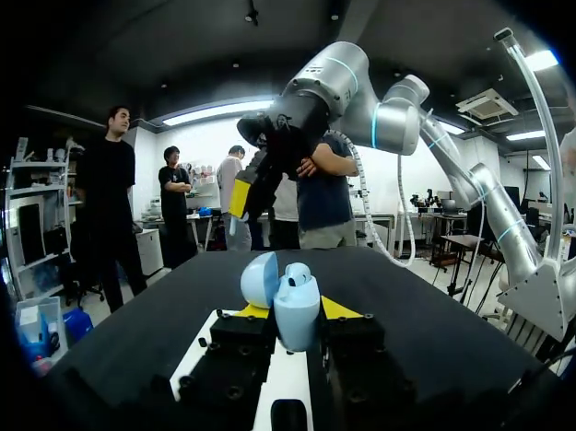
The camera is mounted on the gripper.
Estimate depth: pixel column 216, row 70.
(a) 2.42 meters
(b) 1.18 meters
(c) 0.28 meters
(d) 0.58 meters
Answer: a
Estimate the distance from the camera to pixel column 289, row 366.
(a) 0.18 meters
(b) 0.42 meters
(c) 0.65 meters
(d) 0.27 meters
Answer: a
Find the distance between pixel column 170, row 116 and the camera.
(a) 2.65 meters
(b) 4.46 meters
(c) 1.57 meters
Answer: a
Based on this photo, what's the distance between pixel column 216, row 70 and pixel column 289, row 366?
(a) 6.43 meters
(b) 3.66 meters
Answer: b
What depth would a depth sensor at the camera report for pixel column 194, row 99?
(a) 2.69 meters
(b) 1.66 meters
(c) 4.37 meters
(d) 7.10 meters
Answer: a
How far are pixel column 194, row 99 and pixel column 409, row 188 from each other?
(a) 4.15 meters
(b) 8.87 meters
Answer: a
Along the viewing direction, how far away is pixel column 409, row 188?
(a) 11.77 meters
(b) 3.01 meters
(c) 7.47 meters
(d) 4.74 meters
Answer: b
For this image, determine the depth of pixel column 433, row 228.
(a) 22.24 meters
(b) 2.92 meters
(c) 11.30 meters
(d) 5.75 meters
Answer: b
